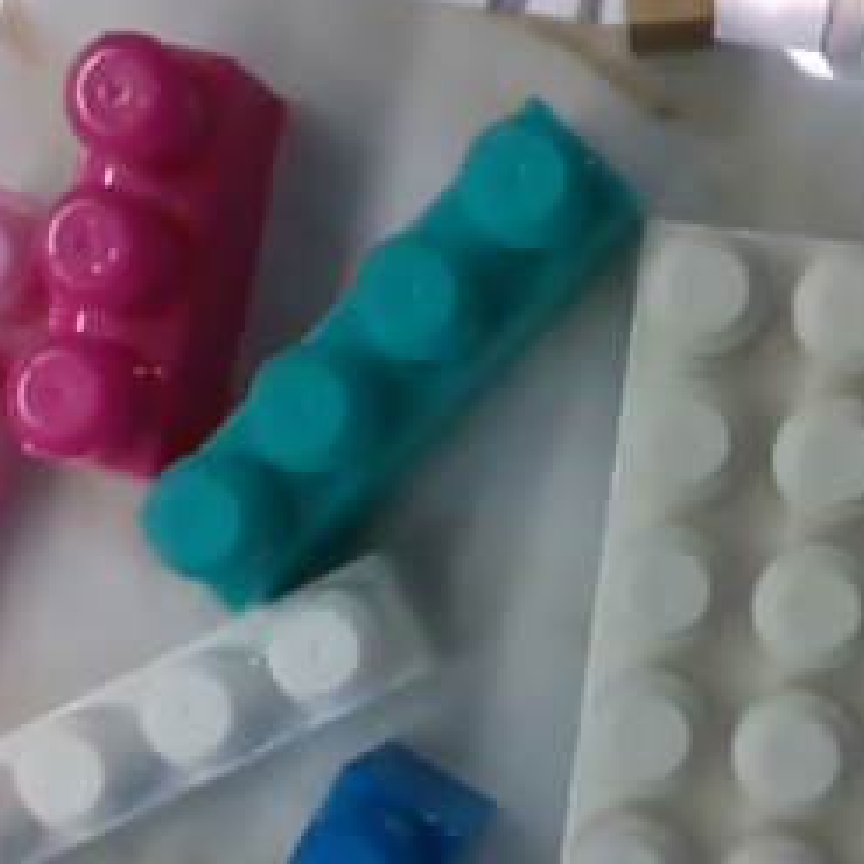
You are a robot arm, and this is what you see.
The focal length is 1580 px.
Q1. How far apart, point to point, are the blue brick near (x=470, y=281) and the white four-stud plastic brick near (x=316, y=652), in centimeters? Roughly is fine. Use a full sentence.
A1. Measured in 3D, the distance from the blue brick near (x=470, y=281) to the white four-stud plastic brick near (x=316, y=652) is 9 centimeters.

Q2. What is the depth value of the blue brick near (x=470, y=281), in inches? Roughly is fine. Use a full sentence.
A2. In this image, the depth of the blue brick near (x=470, y=281) is roughly 13 inches.

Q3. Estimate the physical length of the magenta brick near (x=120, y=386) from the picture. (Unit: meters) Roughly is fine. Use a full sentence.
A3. The estimated length of the magenta brick near (x=120, y=386) is 0.09 meters.

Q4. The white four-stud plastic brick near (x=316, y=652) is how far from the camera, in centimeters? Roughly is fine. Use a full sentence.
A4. The camera is separated from the white four-stud plastic brick near (x=316, y=652) by 34 centimeters.

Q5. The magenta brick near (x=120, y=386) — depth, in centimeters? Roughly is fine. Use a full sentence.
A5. The magenta brick near (x=120, y=386) sits 33 centimeters from the camera.

